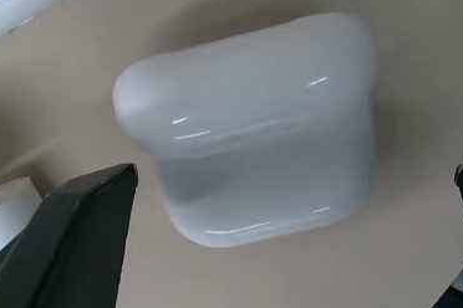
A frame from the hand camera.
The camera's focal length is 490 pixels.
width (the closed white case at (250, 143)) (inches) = 1.9
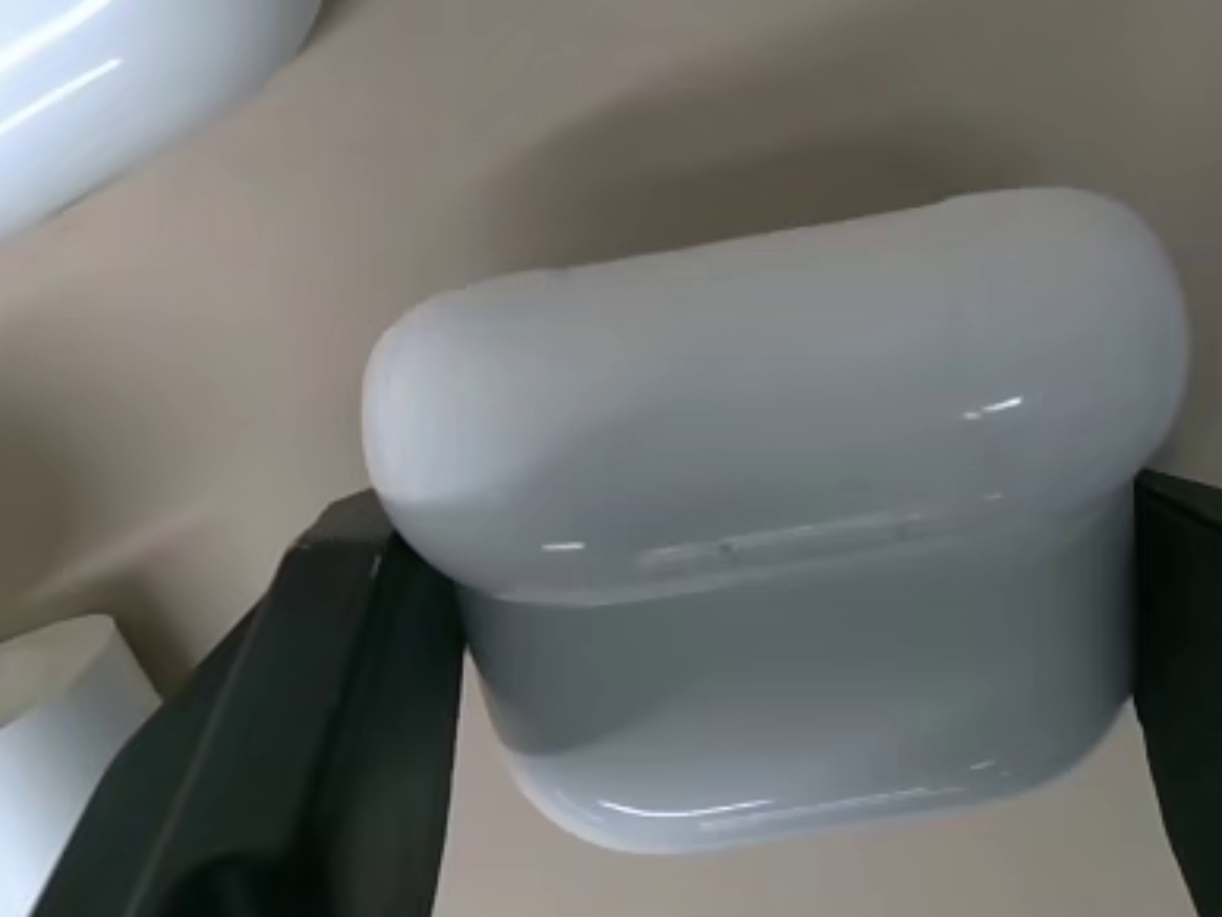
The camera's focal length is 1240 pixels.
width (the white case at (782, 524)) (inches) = 1.8
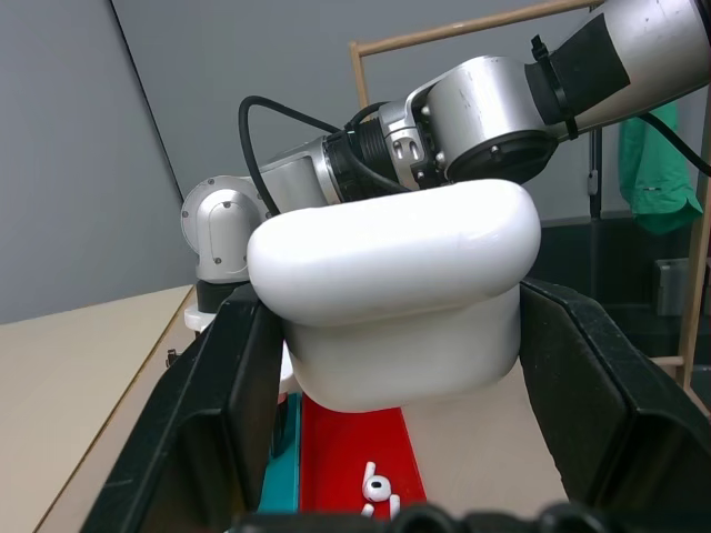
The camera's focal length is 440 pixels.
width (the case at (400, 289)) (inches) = 1.7
